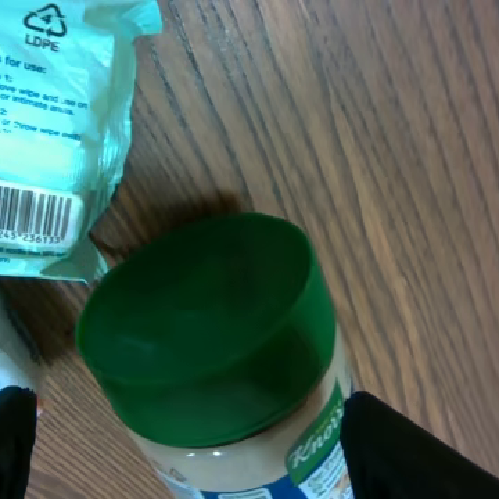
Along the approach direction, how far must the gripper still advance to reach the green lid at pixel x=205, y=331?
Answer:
0.016 m.
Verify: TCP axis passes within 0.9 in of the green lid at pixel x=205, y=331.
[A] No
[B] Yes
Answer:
[B] Yes
